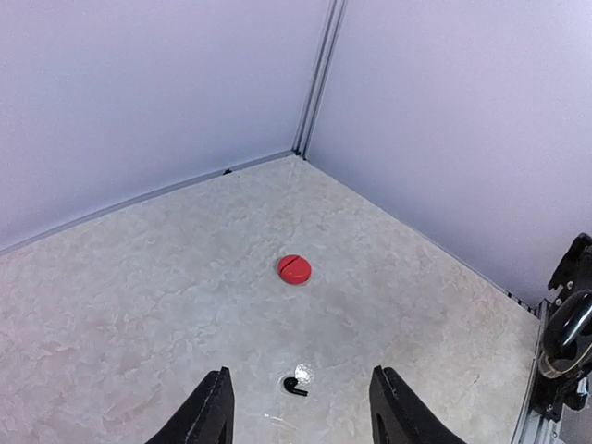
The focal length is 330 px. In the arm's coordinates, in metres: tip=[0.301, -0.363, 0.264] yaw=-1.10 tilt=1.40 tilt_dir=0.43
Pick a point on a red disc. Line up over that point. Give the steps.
Red disc: pixel (294, 270)
Going straight down, the gripper lands: below the image
Gap right in the image ≈ 0.051 m
Gap up in the image ≈ 0.298 m
Image right, in the arm's axes = (cos(yaw), sin(yaw)) = (cos(-1.10), sin(-1.10)) = (0.454, -0.891)
Image up, in the arm's axes = (-sin(yaw), cos(yaw)) = (0.891, 0.454)
Move = gap right · image right + gap up · image up = 0.051 · (0.454, -0.891) + 0.298 · (0.891, 0.454) = (0.289, 0.090) m
Target = tip + move = (0.301, -0.363) + (0.289, 0.090) = (0.590, -0.273) m
Length of the move = √(0.289² + 0.090²) = 0.303 m
Already lined up (within 0.02 m)? 0.303 ≥ 0.02, so no
